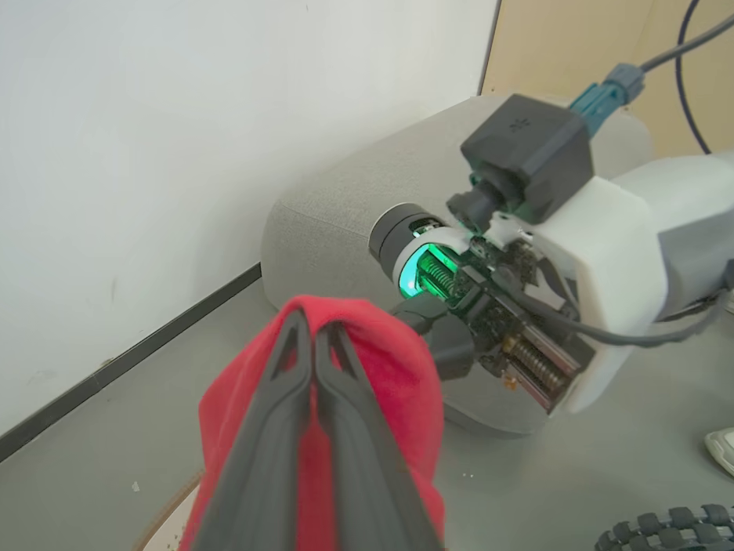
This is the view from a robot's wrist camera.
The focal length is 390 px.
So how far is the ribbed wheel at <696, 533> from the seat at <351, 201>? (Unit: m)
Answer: Close to 0.585 meters.
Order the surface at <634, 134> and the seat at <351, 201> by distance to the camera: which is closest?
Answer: That's the seat at <351, 201>.
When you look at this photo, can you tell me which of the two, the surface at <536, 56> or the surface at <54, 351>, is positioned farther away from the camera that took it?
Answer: The surface at <536, 56> is more distant.
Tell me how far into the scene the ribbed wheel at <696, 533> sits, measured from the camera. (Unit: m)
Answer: The camera is 0.433 meters from the ribbed wheel at <696, 533>.
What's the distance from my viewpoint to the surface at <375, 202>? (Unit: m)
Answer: The camera is 0.616 meters from the surface at <375, 202>.
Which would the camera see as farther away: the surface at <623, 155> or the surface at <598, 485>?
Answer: The surface at <623, 155>.
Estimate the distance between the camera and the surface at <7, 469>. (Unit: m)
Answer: 0.561 meters or so.
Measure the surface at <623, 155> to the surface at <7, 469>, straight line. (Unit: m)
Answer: Looks like 1.400 meters.
